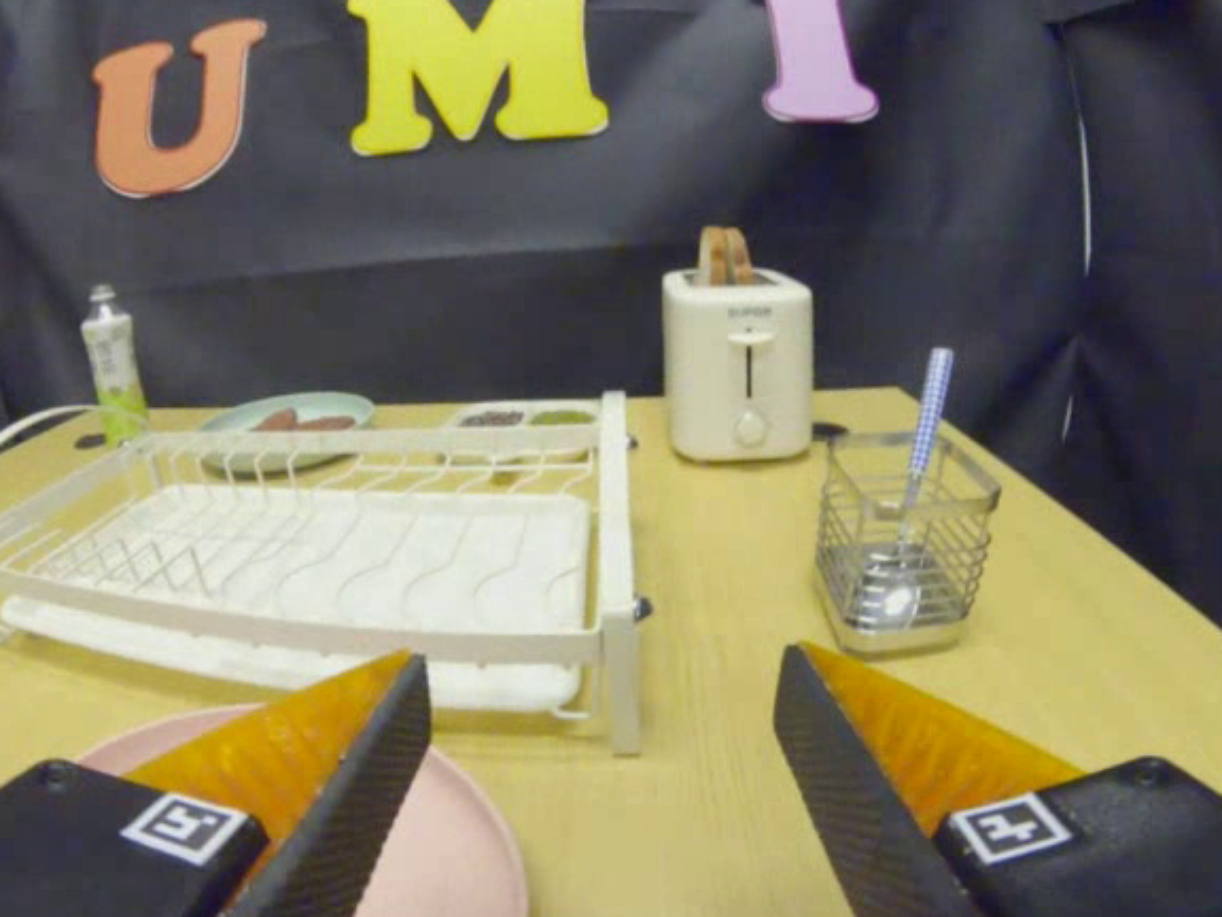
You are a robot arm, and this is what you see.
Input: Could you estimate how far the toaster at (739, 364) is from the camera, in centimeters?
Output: Approximately 58.1 centimeters.
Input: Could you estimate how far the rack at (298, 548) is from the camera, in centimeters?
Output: Approximately 44.0 centimeters.
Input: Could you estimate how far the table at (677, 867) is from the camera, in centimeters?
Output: Approximately 19.5 centimeters.
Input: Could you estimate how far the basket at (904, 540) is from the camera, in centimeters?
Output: Approximately 34.0 centimeters.
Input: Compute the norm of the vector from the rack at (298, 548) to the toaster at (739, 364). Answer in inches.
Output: Straight line: 15.5 inches.
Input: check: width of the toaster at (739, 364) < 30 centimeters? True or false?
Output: true
